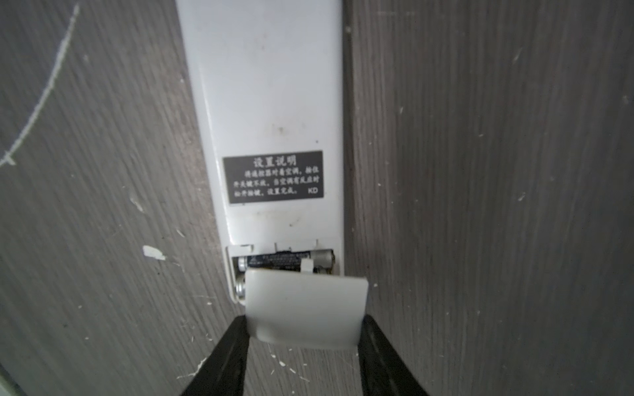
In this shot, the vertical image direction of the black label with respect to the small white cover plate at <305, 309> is up.
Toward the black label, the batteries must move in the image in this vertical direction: up.
